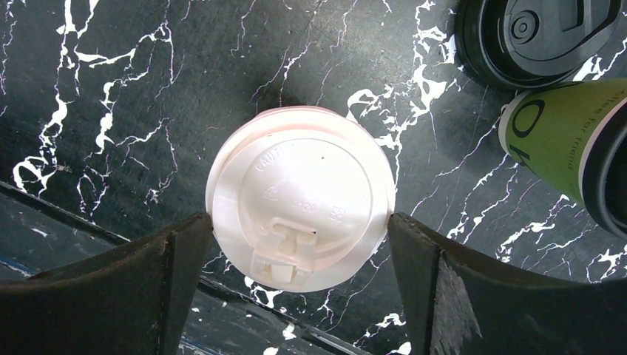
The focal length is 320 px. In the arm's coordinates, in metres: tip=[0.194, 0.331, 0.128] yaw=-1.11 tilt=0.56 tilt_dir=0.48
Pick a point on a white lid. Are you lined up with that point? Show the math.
White lid: pixel (299, 197)
Where the gripper would land: (297, 218)
Offset right in the image ≈ 0.002 m
Offset up in the image ≈ 0.013 m
Image right, in the arm's axes = (cos(yaw), sin(yaw)) = (cos(-1.11), sin(-1.11)) = (0.445, -0.896)
Image up, in the arm's axes = (-sin(yaw), cos(yaw)) = (0.896, 0.445)
Move = offset right * image right + offset up * image up = 0.002 * (0.445, -0.896) + 0.013 * (0.896, 0.445) = (0.013, 0.004) m
Target = tip + move = (0.194, 0.331) + (0.013, 0.004) = (0.207, 0.335) m
Distance to move = sqrt(0.013^2 + 0.004^2) = 0.014 m
Lined up (within 0.02 m)? 0.014 < 0.02, so yes
